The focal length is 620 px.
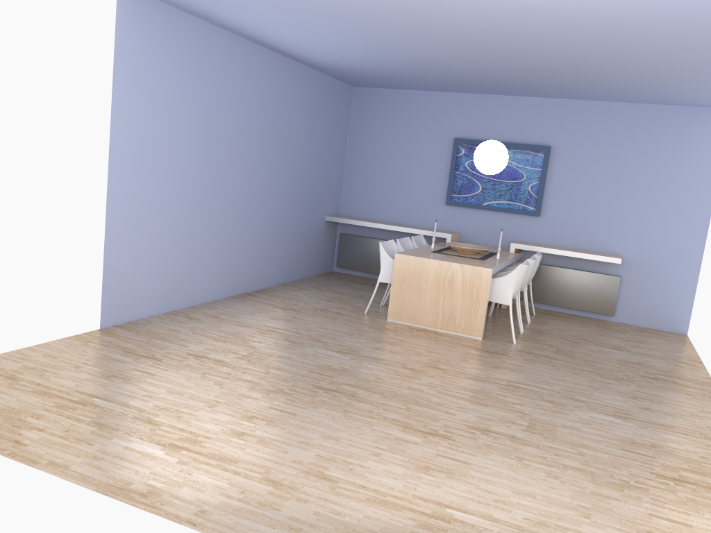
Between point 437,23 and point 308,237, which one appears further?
point 308,237

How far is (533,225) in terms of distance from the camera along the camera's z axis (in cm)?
805

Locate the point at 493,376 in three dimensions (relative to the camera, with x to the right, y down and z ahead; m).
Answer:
(1.11, 0.89, 4.96)

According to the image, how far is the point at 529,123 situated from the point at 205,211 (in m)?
4.36

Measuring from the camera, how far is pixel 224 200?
20.9 feet

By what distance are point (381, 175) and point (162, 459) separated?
6323 millimetres

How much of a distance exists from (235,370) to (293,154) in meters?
3.78

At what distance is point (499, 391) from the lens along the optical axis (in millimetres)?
4604

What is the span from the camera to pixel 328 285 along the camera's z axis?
804 centimetres

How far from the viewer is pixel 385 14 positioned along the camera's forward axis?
4.69 m

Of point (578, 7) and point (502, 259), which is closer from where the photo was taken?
point (578, 7)

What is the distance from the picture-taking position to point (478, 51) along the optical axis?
5.57 m

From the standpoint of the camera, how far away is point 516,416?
413cm

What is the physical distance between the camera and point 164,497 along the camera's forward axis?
2.69m

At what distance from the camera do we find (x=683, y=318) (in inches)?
295

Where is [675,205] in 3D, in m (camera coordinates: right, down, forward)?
(3.85, -0.74, 7.40)

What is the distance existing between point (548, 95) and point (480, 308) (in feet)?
10.5

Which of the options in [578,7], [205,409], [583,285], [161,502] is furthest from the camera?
[583,285]

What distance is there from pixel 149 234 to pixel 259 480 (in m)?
3.10

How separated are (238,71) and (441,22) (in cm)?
237

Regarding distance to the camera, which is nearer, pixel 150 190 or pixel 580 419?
pixel 580 419

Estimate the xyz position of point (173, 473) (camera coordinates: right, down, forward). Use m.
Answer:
(-0.86, 0.98, 2.90)

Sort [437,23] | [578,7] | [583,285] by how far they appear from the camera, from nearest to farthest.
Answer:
[578,7] → [437,23] → [583,285]
